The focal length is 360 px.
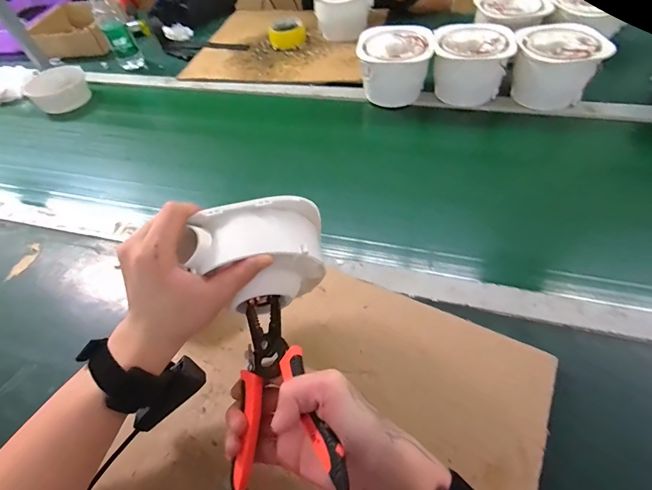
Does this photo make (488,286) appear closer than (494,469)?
No

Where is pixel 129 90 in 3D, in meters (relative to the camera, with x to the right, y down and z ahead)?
(-0.468, -0.366, 0.861)

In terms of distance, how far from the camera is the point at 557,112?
0.681 m

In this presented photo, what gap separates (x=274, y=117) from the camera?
0.712 metres

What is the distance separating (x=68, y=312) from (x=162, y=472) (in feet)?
0.995

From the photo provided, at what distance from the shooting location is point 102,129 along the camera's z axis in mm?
768

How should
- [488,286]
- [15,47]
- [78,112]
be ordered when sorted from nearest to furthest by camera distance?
1. [488,286]
2. [78,112]
3. [15,47]

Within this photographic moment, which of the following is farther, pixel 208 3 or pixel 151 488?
pixel 208 3

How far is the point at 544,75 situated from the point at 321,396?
647 millimetres

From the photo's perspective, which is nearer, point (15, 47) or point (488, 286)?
point (488, 286)

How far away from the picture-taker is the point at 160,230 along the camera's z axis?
286mm

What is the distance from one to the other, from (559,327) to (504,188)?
28.3 centimetres

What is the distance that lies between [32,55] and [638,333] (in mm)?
1468

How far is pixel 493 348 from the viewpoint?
39.4cm

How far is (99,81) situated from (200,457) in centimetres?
93.2

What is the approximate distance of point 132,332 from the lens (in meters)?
0.308

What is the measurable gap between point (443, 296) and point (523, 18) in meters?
0.619

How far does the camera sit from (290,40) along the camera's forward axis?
917 mm

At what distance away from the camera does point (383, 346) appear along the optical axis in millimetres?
416

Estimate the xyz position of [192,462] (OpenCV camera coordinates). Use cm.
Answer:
(-13.4, 21.8, 36.4)

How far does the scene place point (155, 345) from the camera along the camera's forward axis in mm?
309

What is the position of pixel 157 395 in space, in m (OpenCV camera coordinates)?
(-0.158, 0.141, 0.339)

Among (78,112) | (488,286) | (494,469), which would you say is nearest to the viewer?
(494,469)
